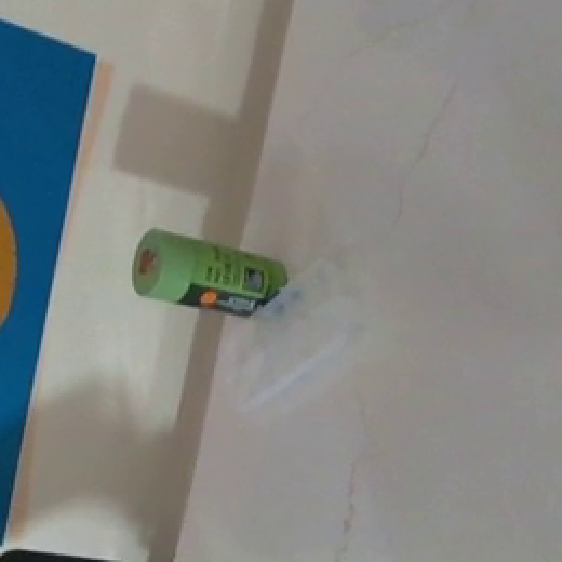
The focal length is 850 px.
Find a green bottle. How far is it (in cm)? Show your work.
Location: (210, 275)
Edges: (135, 259), (278, 294)
Size in the image = sqrt((278 - 135)^2 + (294 - 259)^2) = 147 px
Actual size: about 10.9 cm
Depth = focal length * actual size / size in the image = 850 * 10.9 / 147 = 63.0 cm
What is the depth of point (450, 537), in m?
0.49
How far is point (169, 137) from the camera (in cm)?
73.1
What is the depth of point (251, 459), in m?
0.66
